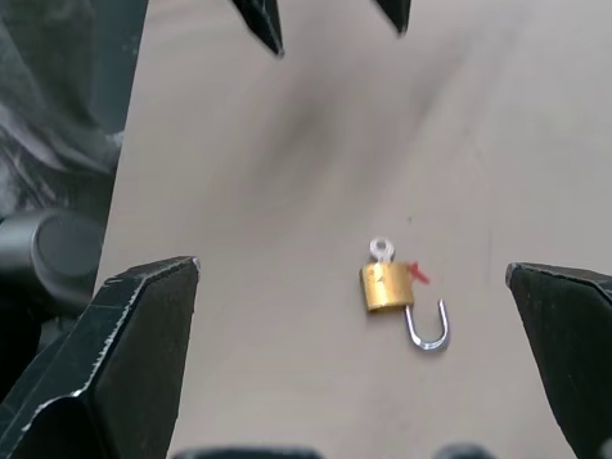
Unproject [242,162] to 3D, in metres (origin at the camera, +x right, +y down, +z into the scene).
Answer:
(-0.037, -0.039, 0.298)

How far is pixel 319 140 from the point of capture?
11.85 inches

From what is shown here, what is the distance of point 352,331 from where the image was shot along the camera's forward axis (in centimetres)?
23.9

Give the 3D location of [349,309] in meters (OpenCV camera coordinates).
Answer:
(0.021, 0.039, 0.245)

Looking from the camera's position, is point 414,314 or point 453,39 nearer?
point 414,314

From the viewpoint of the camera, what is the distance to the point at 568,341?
0.079m

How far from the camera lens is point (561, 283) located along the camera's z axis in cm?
8.2

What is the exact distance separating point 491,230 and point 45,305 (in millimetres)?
339

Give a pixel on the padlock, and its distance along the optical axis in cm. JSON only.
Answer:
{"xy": [386, 287], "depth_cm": 24.4}

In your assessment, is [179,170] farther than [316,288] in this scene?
Yes

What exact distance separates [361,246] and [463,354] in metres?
0.073

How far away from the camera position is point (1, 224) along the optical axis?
0.426m

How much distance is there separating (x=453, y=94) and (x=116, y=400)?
0.294 m

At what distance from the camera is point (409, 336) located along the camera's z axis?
23.5 cm

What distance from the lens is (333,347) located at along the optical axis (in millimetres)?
235

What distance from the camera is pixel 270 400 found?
22.4cm

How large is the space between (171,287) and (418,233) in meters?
0.197
